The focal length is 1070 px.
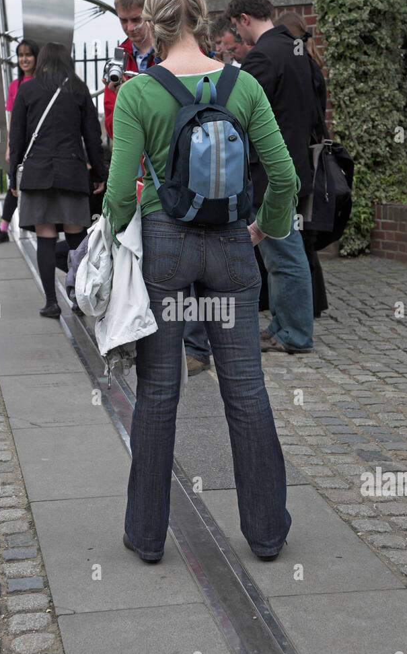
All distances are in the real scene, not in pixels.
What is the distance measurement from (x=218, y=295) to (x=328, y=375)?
3104 millimetres

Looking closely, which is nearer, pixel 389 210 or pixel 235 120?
pixel 235 120

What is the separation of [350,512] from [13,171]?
4575 millimetres

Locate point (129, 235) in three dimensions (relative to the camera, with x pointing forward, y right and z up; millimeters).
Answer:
(3617, -250, 310)

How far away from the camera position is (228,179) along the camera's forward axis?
3.46 m

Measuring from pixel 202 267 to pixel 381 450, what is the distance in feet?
6.46

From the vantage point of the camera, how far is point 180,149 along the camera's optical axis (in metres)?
3.42

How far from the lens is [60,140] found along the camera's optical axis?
766cm

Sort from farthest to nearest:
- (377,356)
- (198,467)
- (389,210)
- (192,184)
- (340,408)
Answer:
(389,210) → (377,356) → (340,408) → (198,467) → (192,184)

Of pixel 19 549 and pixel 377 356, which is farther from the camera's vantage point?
pixel 377 356

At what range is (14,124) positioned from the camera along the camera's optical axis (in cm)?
771

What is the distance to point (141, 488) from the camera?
3786mm

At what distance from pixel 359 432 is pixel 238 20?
2.85 m

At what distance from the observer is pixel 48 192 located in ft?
25.3

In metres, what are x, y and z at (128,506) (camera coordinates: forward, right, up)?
(3.91, -0.28, -0.66)

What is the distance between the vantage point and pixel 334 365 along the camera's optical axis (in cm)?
688

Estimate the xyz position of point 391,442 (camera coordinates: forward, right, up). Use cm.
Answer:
(533, 94, -58)

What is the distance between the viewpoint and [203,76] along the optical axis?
354 cm

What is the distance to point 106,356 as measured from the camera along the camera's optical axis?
3.69m

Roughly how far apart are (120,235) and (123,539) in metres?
1.18

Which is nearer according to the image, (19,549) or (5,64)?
(19,549)

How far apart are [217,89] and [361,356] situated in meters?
3.85

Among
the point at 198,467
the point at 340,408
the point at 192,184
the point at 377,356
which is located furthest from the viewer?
the point at 377,356
